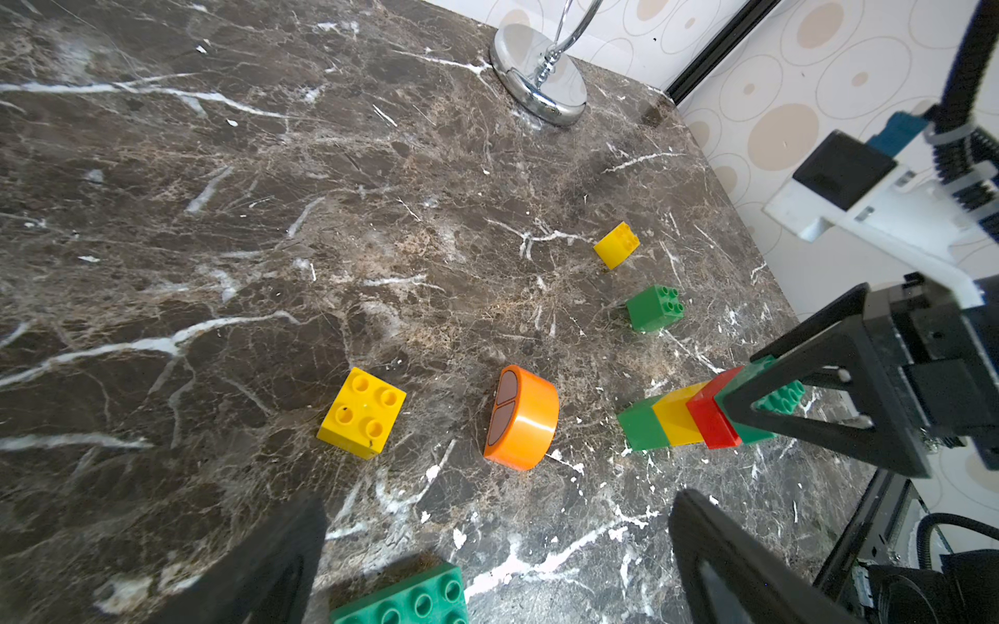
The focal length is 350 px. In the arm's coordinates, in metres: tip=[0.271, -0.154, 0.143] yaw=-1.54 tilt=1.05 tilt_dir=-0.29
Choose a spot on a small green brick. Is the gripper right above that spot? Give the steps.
Small green brick: pixel (653, 306)
Going straight down, the gripper lands at: (384, 513)
Gap right in the image ≈ 0.231 m
Gap up in the image ≈ 0.170 m
Image right, in the arm's axes = (cos(yaw), sin(yaw)) = (cos(-1.54), sin(-1.54)) = (0.031, -1.000)
Image up, in the arm's axes = (-sin(yaw), cos(yaw)) = (1.000, 0.031)
Move = gap right * image right + gap up * image up = 0.231 * (0.031, -1.000) + 0.170 * (1.000, 0.031) = (0.177, -0.226) m
Target = tip + move = (0.271, -0.154) + (0.177, -0.226) = (0.448, -0.380) m
Length of the move = sqrt(0.177^2 + (-0.226)^2) = 0.287 m
Lined up (within 0.02 m)? 0.287 >= 0.02, so no
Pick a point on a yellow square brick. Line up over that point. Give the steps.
Yellow square brick: pixel (619, 243)
Going straight down, the gripper lands at: (384, 513)
Gap right in the image ≈ 0.212 m
Gap up in the image ≈ 0.244 m
Image right, in the arm's axes = (cos(yaw), sin(yaw)) = (cos(-1.54), sin(-1.54)) = (0.031, -1.000)
Image up, in the arm's axes = (-sin(yaw), cos(yaw)) = (1.000, 0.031)
Move = gap right * image right + gap up * image up = 0.212 * (0.031, -1.000) + 0.244 * (1.000, 0.031) = (0.251, -0.204) m
Target = tip + move = (0.271, -0.154) + (0.251, -0.204) = (0.522, -0.358) m
Length of the move = sqrt(0.251^2 + (-0.204)^2) = 0.323 m
Lined up already (within 0.02 m)? 0.323 >= 0.02, so no
